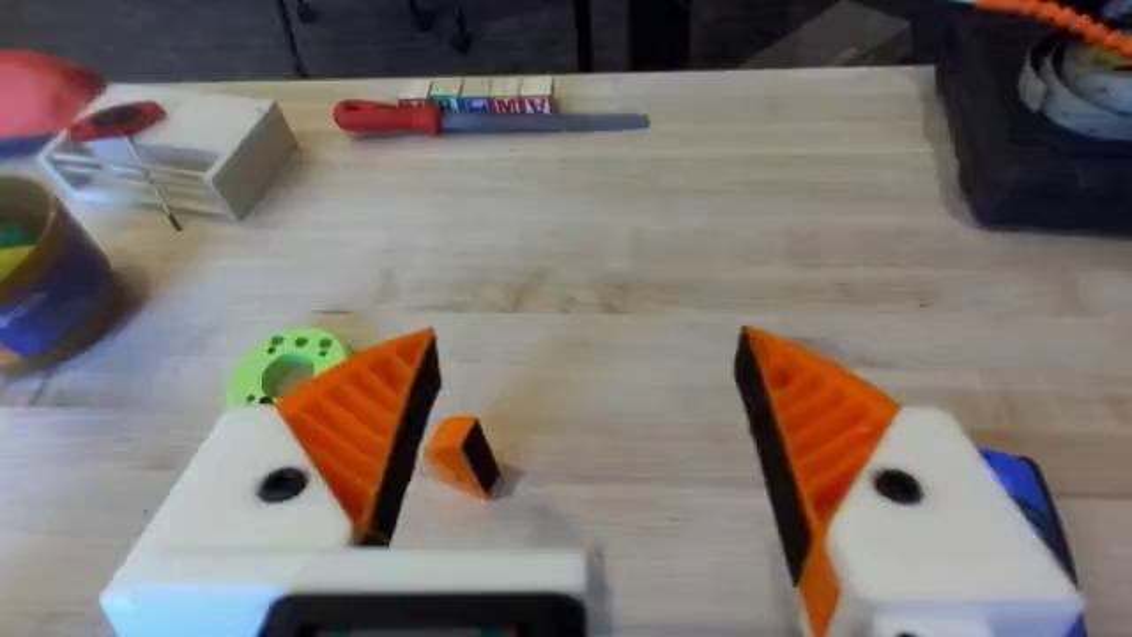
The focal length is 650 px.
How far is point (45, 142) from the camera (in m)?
0.656
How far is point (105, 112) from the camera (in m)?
0.585
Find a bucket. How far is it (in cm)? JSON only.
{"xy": [61, 294], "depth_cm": 47.2}
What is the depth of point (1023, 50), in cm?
55.5
